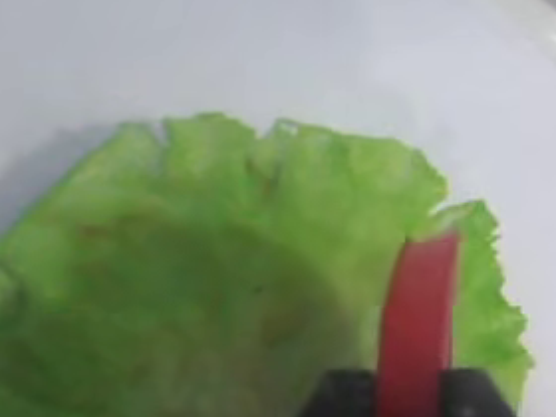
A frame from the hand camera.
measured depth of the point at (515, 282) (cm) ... 23.0
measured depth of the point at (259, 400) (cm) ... 19.9
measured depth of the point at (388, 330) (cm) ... 12.1
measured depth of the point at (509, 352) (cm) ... 20.6
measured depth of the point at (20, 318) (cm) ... 18.9
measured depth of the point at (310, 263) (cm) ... 20.1
